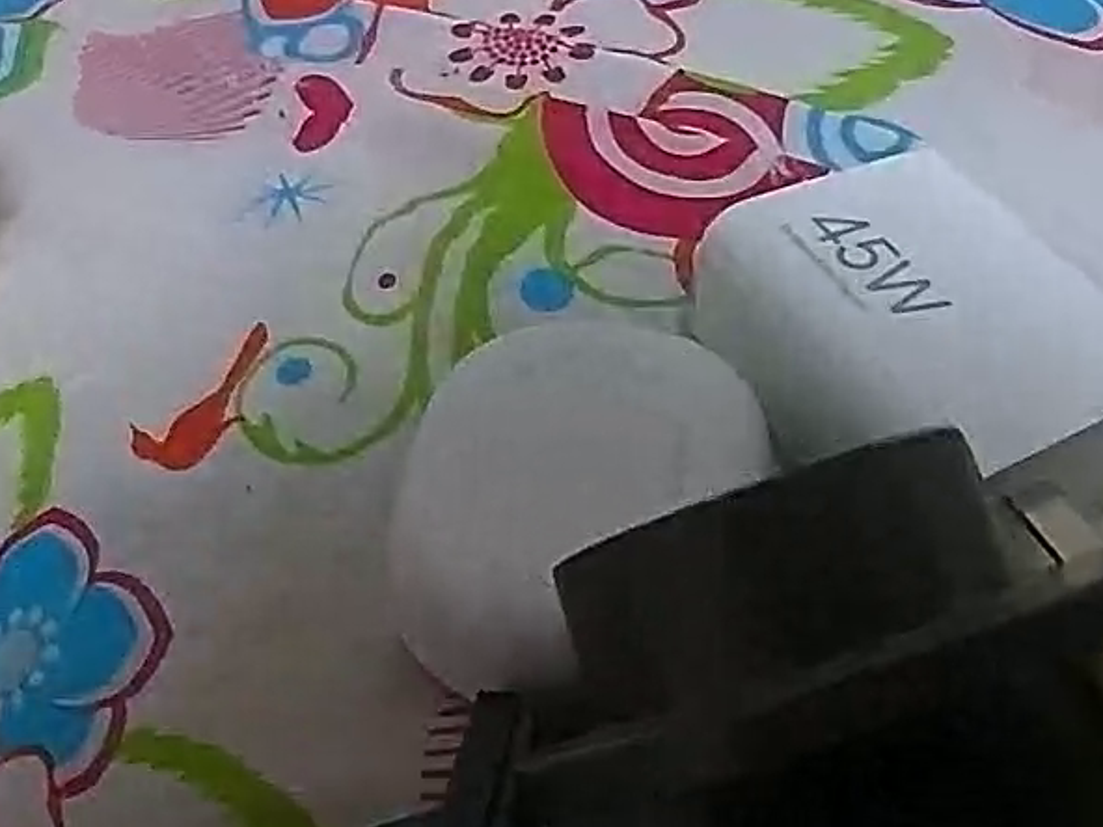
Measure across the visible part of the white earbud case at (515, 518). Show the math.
Actual span ≈ 5.1 cm
Endpoints: (401, 635), (689, 341)
Span in the image = √((689 - 401)² + (635 - 341)²) = 412 px
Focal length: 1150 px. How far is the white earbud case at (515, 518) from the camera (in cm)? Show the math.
Distance from the camera = focal length · actual span / span in the image = 1150 · 5.1 / 412 = 14.2 cm
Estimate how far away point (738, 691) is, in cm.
9.0
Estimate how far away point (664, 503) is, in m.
0.128
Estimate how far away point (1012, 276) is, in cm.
14.6
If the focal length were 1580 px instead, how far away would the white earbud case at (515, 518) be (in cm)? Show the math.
Distance from the camera = focal length · actual span / span in the image = 1580 · 5.1 / 412 = 19.6 cm
